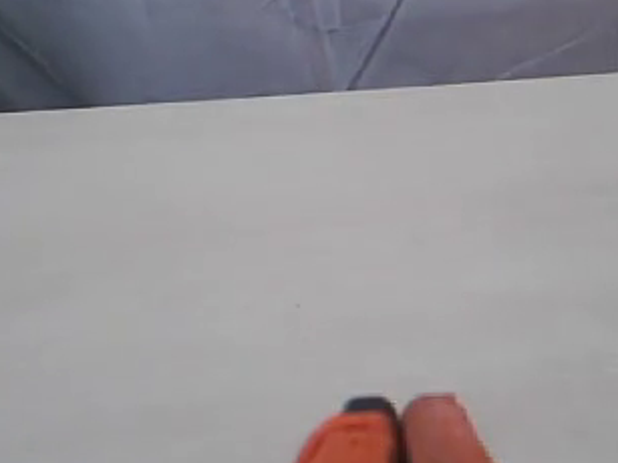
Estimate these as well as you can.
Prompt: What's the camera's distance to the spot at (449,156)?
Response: 606 mm.

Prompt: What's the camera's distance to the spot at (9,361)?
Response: 450 mm.

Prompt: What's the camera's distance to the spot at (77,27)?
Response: 848 mm.

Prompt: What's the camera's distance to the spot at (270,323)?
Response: 463 mm.

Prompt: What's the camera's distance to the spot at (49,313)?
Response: 478 mm.

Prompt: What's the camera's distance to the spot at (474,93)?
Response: 690 mm.

